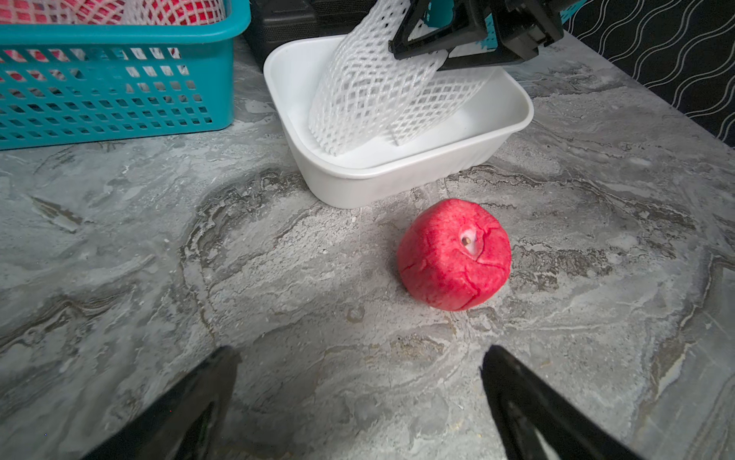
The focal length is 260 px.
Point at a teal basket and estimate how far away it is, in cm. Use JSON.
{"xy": [98, 83], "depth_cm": 18.7}
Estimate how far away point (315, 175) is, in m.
0.196
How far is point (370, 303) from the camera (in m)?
0.201
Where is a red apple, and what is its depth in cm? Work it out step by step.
Position in the image: (453, 254)
Edges: (420, 301), (490, 214)
Size in the image = √((490 - 420)² + (301 - 214)²) = 112 px
Real size ≈ 7.4 cm
Depth = focal length × real size / size in the image = 260 × 7.4 / 112 = 17.2 cm
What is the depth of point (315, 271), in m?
0.206
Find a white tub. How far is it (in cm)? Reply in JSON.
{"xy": [379, 170], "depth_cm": 18.2}
